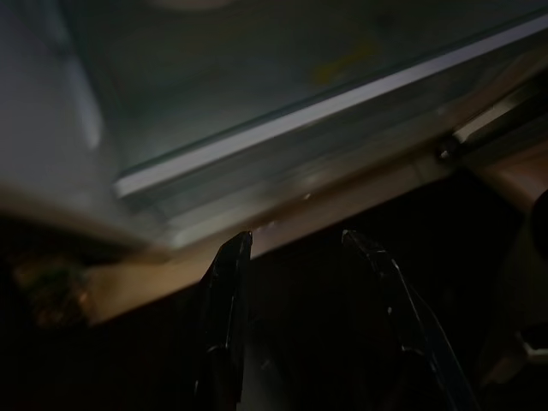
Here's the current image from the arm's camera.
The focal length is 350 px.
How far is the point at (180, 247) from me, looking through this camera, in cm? approx. 51.5 cm
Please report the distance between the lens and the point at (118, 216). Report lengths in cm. approx. 28.1 cm
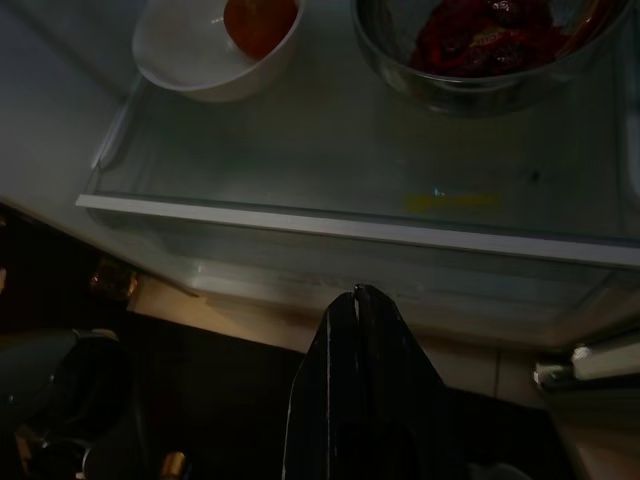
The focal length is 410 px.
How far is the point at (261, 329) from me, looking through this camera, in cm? approx. 70.5 cm
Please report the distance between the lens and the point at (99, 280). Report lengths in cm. approx. 75.3 cm
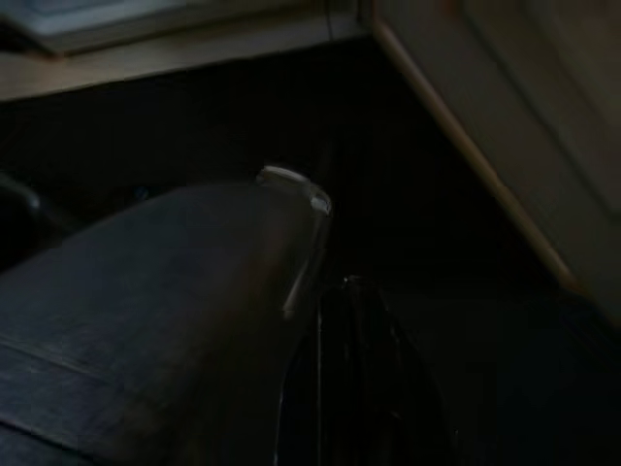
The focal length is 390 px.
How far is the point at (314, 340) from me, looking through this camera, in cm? approx. 7.9 cm
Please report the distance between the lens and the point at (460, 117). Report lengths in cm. approx. 60.7 cm
